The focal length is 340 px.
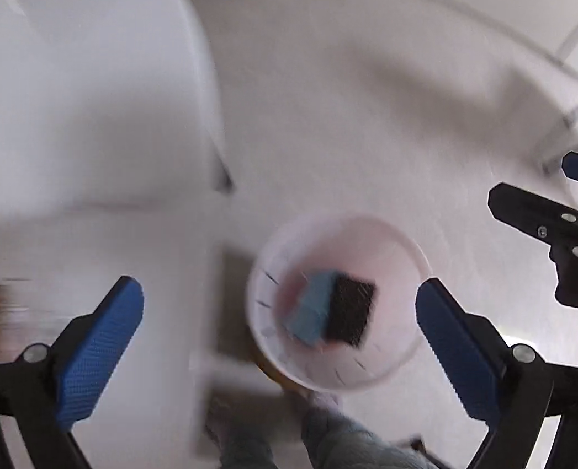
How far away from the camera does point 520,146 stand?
117.6cm

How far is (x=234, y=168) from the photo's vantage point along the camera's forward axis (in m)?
1.086

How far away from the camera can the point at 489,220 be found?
1.080 meters

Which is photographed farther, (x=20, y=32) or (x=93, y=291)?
(x=20, y=32)

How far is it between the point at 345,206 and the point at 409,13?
1109 millimetres

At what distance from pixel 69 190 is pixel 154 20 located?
21.5 cm

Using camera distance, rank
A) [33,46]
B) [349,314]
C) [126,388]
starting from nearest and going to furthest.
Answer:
[126,388]
[33,46]
[349,314]

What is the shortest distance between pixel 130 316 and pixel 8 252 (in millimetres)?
235

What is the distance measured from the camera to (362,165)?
3.645ft

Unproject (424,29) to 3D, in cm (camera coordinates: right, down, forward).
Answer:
(66.1, -95.7, 132.2)

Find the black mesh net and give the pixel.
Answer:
(353, 310)

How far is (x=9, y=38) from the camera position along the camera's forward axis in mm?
300

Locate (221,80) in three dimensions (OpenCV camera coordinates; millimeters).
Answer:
(-257, -577, 1178)

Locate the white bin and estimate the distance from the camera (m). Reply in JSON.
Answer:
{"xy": [401, 258], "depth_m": 0.513}

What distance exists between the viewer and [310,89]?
1184 mm

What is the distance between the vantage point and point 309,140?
112.6 centimetres

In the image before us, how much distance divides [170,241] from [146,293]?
0.044 m

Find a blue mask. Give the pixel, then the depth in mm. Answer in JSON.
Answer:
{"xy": [310, 310], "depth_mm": 644}

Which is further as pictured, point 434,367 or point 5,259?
point 434,367

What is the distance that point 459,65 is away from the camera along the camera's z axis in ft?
4.181
